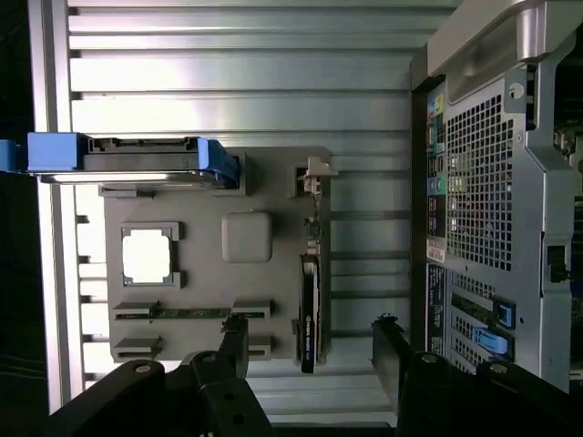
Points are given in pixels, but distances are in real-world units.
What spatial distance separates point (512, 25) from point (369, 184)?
174mm

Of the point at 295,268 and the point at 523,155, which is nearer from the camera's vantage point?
the point at 523,155

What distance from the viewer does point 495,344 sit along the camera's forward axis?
0.224 meters

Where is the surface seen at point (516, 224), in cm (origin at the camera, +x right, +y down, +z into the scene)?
(13.3, 0.1, 21.0)

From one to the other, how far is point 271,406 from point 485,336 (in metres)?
0.230

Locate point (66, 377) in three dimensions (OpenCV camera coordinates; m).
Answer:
(-0.227, 0.157, 0.361)

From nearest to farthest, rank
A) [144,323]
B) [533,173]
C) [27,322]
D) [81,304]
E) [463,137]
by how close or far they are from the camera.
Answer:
[533,173] < [463,137] < [144,323] < [81,304] < [27,322]

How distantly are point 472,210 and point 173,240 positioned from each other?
0.839 feet

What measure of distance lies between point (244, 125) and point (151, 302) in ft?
0.639

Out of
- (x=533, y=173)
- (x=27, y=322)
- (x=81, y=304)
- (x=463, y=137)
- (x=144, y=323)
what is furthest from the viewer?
(x=27, y=322)

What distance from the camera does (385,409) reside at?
14.34 inches

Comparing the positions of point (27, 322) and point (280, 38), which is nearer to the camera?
point (280, 38)

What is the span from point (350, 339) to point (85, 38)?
39.5 centimetres

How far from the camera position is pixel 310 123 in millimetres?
349

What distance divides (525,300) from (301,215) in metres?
0.198

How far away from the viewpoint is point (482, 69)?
9.81 inches

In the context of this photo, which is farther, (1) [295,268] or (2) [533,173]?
(1) [295,268]

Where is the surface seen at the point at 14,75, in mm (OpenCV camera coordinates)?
(-921, -493, 1182)

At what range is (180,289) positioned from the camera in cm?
34.0

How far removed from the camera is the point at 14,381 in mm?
1233

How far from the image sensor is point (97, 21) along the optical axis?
344 mm

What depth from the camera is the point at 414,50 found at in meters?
0.344

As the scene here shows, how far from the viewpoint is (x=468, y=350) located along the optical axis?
0.997ft
